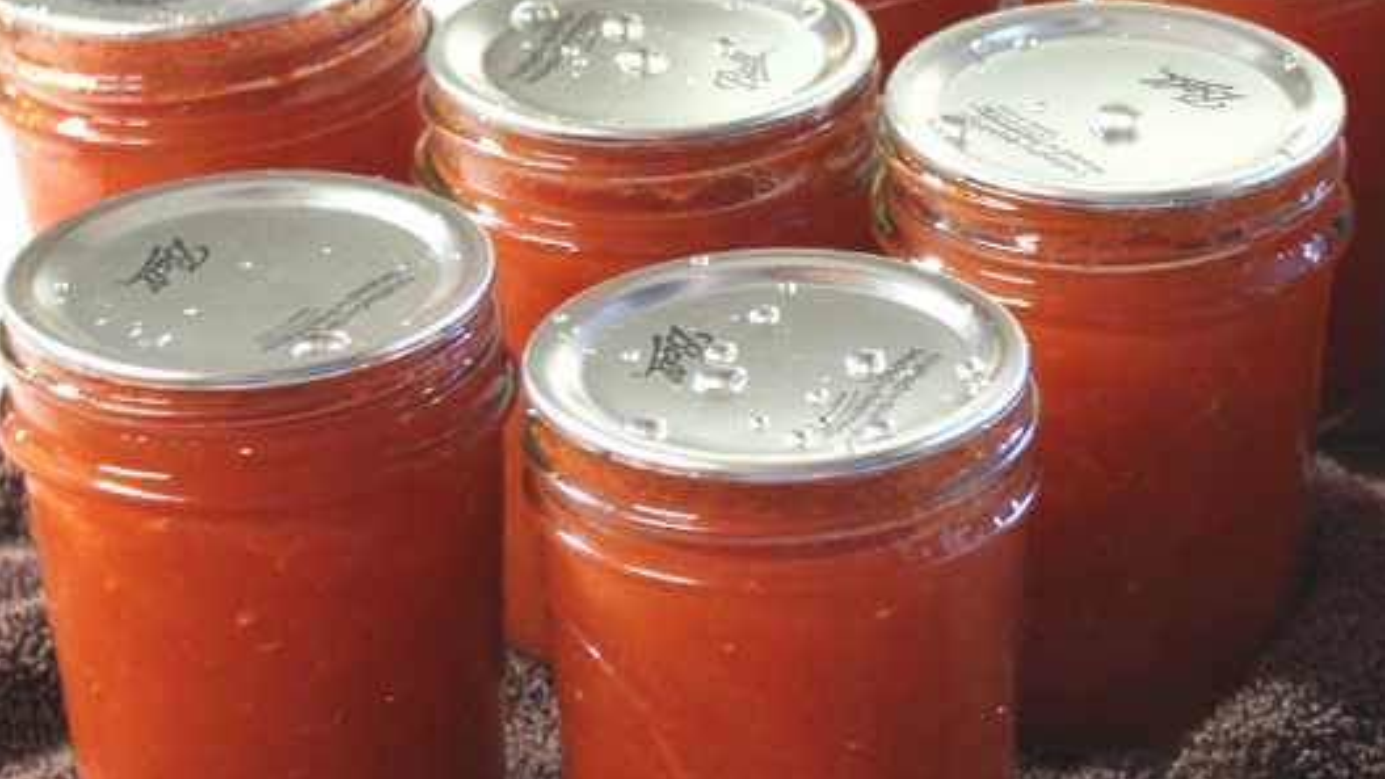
Relative to the camera, the clear container on counter at pixel column 785, row 641 sits at a depth of 71.1 centimetres.
Relative to the camera, the silver metal lid at pixel column 777, row 365 sits at a depth of 72.9 centimetres.
Tip to tip, the silver metal lid at pixel column 777, row 365 measures about 7.1 centimetres.
distance from the silver metal lid at pixel column 777, row 365 to the clear container on counter at pixel column 785, row 641 is roughly 4.3 centimetres
